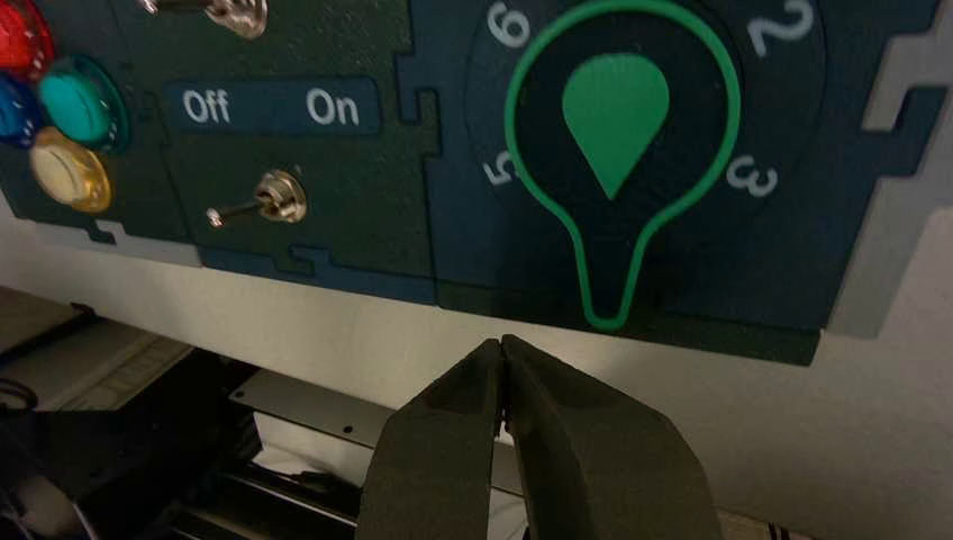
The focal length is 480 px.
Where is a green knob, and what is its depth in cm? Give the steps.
Location: (617, 118)
Edges: (510, 84), (696, 203)
Size in pixels = √((696 - 510)² + (203 - 84)²) = 221 px
True size ≈ 4.1 cm
Depth = focal length · true size / size in pixels = 480 · 4.1 / 221 = 8.9 cm
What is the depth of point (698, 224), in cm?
10.8
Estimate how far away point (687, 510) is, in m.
0.070
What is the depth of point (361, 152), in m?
0.132
